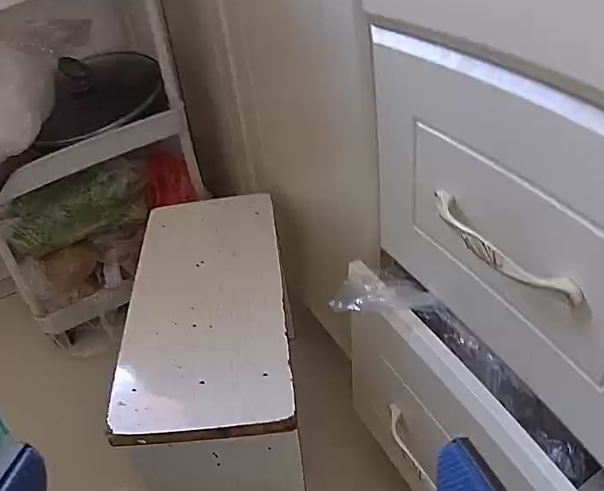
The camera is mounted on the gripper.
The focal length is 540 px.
[INFO] distance camera to pixel (x=79, y=486): 25.6 inches
[INFO] nearer of pixel (x=160, y=90) and pixel (x=545, y=279): pixel (x=545, y=279)
[INFO] closer one (pixel (x=583, y=173), pixel (x=469, y=355)): pixel (x=583, y=173)
[INFO] distance from camera to pixel (x=371, y=190): 19.7 inches
[INFO] camera depth of pixel (x=345, y=174): 21.1 inches
[INFO] pixel (x=345, y=174) / pixel (x=160, y=90) distance: 16.8 inches
[INFO] true distance pixel (x=469, y=355) to pixel (x=79, y=486): 22.1 inches
